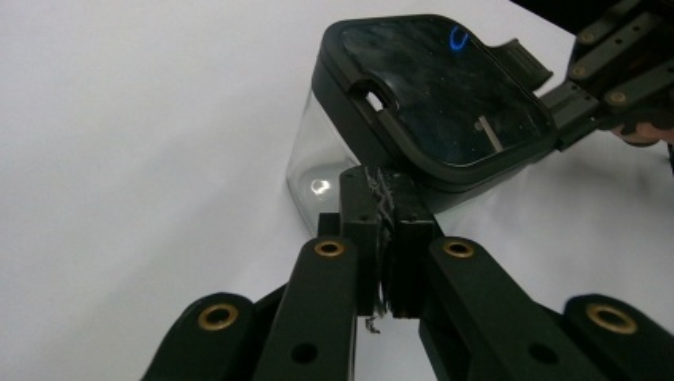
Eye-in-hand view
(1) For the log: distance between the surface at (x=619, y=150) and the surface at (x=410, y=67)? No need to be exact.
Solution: 28 centimeters
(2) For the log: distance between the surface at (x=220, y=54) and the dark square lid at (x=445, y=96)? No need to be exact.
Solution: 16 centimeters
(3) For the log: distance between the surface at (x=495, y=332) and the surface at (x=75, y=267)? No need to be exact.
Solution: 15 centimeters
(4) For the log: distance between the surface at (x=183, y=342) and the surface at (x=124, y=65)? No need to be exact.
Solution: 19 centimeters
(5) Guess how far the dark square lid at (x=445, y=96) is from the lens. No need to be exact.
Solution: 12 centimeters
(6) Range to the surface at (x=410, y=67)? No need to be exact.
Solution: 13 centimeters
